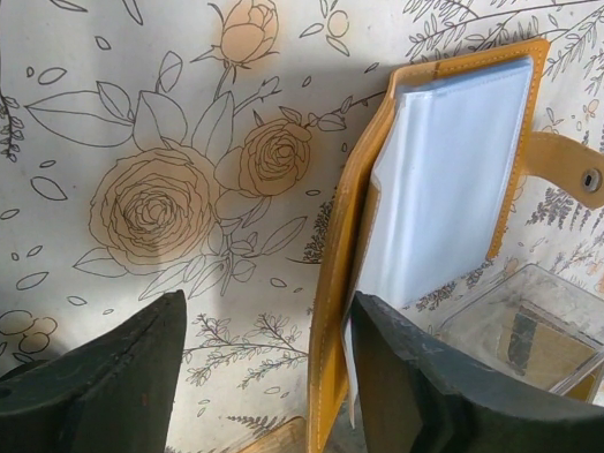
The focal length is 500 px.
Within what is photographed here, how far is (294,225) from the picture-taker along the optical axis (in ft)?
0.58

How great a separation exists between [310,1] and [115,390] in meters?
0.11

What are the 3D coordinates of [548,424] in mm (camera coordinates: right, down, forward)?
(22, 18, 44)

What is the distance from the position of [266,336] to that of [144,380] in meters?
0.10

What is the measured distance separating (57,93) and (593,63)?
228mm

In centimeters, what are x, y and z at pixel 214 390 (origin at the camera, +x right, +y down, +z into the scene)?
(-3.5, 6.6, 19.6)

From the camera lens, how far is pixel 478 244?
0.23 metres

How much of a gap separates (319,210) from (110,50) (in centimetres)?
9.0

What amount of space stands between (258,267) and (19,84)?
0.315 feet

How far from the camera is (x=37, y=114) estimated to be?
115 millimetres

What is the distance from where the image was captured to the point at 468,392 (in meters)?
0.07

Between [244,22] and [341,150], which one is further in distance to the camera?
[341,150]

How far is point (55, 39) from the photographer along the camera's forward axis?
111 millimetres

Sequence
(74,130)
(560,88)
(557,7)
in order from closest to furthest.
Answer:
(74,130), (557,7), (560,88)

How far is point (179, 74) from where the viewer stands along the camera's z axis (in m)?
0.13

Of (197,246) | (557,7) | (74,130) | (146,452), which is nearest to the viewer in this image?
(146,452)

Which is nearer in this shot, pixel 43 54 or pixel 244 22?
pixel 43 54

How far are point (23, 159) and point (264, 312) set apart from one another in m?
0.10

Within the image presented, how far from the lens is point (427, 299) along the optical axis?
251 millimetres

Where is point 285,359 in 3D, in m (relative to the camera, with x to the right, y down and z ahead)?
(-0.007, 0.057, 0.211)

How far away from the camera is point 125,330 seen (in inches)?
4.13

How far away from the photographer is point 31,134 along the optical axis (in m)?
0.12

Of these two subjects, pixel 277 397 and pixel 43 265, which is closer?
pixel 43 265
